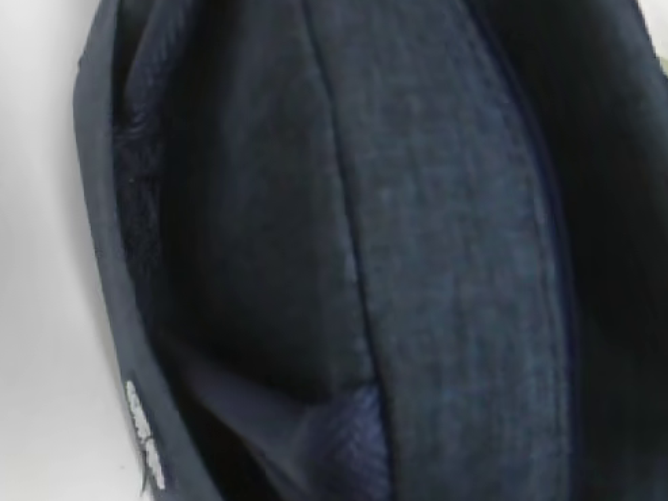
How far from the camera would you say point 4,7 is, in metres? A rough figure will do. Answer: 0.32 metres
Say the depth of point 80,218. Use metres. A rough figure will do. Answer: 0.31 metres
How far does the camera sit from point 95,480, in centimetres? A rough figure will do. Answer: 29 centimetres
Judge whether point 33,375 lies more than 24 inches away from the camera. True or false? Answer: false
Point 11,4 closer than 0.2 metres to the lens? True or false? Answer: false
